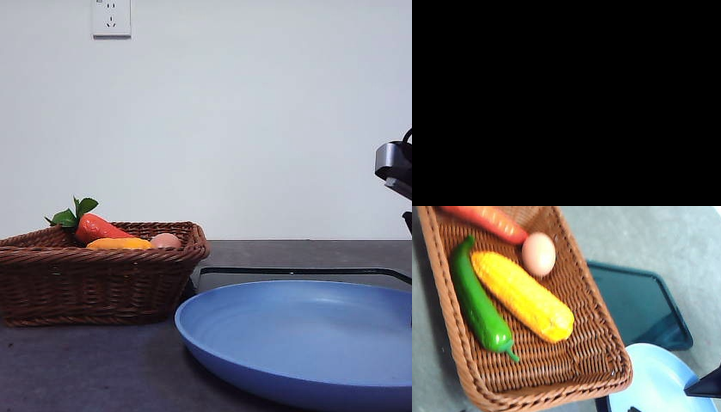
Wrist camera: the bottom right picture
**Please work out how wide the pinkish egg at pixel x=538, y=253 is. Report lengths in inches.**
1.7 inches.

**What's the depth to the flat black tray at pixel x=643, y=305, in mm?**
552 millimetres.

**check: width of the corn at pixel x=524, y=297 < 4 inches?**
Yes.

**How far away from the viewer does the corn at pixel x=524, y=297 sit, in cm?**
34.8 centimetres.

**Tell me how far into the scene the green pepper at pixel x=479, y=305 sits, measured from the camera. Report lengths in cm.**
32.0 centimetres.

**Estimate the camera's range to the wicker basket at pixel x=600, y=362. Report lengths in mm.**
373 millimetres.

